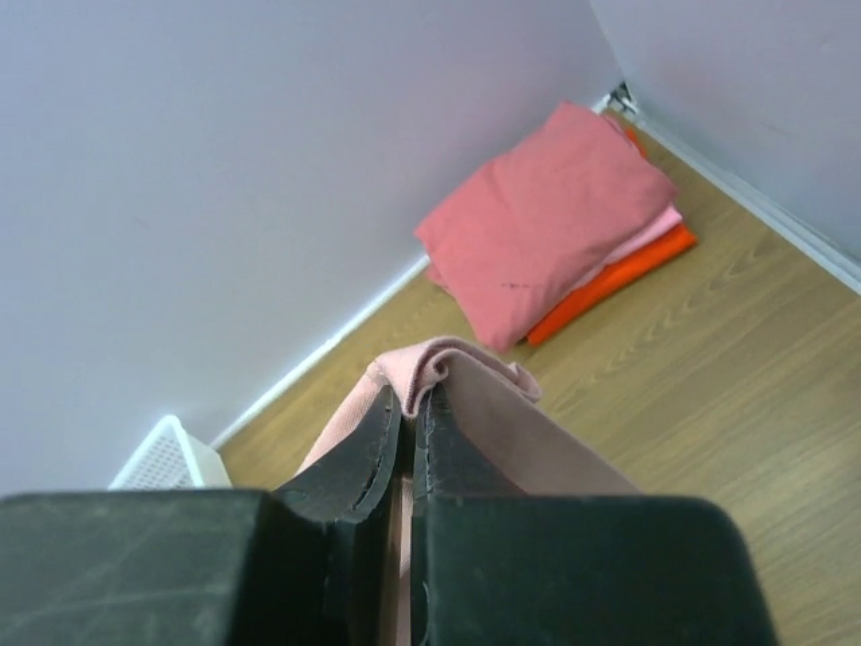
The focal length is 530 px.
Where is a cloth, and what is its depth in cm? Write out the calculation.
Position in the image: (677, 241)
Opposite edges: (528, 334), (689, 231)
Apparent size = sqrt((689 - 528)**2 + (334 - 231)**2) = 191 px
Actual size ~ 19.8 cm
Distance from the camera = focal length * actual size / apparent size = 530 * 19.8 / 191 = 54.9 cm
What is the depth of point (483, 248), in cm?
61.6
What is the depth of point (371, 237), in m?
0.733
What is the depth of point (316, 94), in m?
0.573
